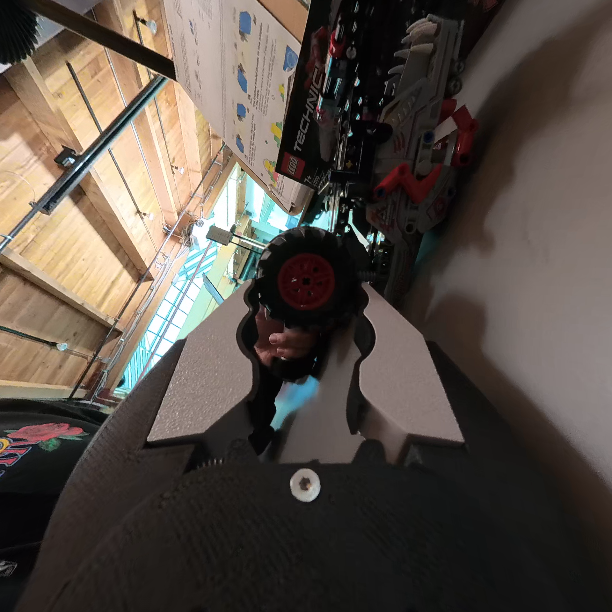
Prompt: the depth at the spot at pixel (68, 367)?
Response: 4.24 m

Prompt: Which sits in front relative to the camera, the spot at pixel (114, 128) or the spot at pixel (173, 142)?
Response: The spot at pixel (114, 128)

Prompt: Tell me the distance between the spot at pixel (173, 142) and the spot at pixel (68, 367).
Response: 4.39 m

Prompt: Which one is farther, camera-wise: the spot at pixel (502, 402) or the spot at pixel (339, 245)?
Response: The spot at pixel (339, 245)

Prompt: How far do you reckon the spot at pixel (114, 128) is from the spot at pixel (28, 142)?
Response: 0.77 m

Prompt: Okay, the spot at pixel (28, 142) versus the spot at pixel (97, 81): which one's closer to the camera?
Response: The spot at pixel (28, 142)

